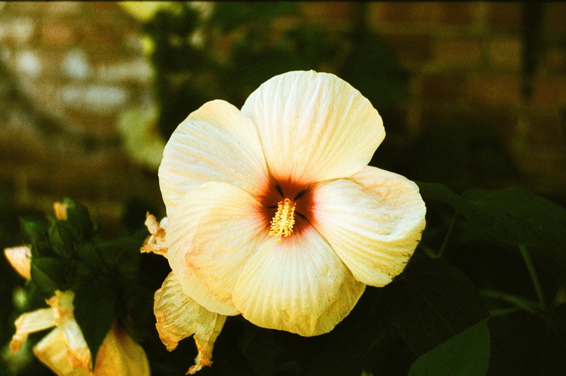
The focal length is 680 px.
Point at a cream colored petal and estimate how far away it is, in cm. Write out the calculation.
Location: (314, 127)
Opposite edges: (244, 104), (376, 146)
Apparent size = √((376 - 244)² + (146 - 104)²) = 139 px
True size ≈ 8.0 cm
Distance = focal length · true size / apparent size = 680 · 8.0 / 139 = 39.1 cm
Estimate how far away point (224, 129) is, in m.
0.402
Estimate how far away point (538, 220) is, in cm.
41.7
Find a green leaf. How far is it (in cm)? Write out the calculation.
Location: (432, 304)
Opposite edges: (383, 308), (481, 298)
Apparent size = √((481 - 383)² + (308 - 298)²) = 99 px
True size ≈ 6.1 cm
Distance = focal length · true size / apparent size = 680 · 6.1 / 99 = 41.9 cm
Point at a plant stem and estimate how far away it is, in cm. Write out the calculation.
Location: (533, 274)
Opposite edges: (522, 245), (545, 307)
Apparent size = √((545 - 522)² + (307 - 245)²) = 66 px
True size ≈ 4.8 cm
Distance = focal length · true size / apparent size = 680 · 4.8 / 66 = 49.5 cm
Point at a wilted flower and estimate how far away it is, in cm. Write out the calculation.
Location: (57, 335)
Opposite edges: (26, 312), (92, 358)
Apparent size = √((92 - 26)² + (358 - 312)²) = 80 px
True size ≈ 5.3 cm
Distance = focal length · true size / apparent size = 680 · 5.3 / 80 = 45.0 cm
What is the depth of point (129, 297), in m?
0.469
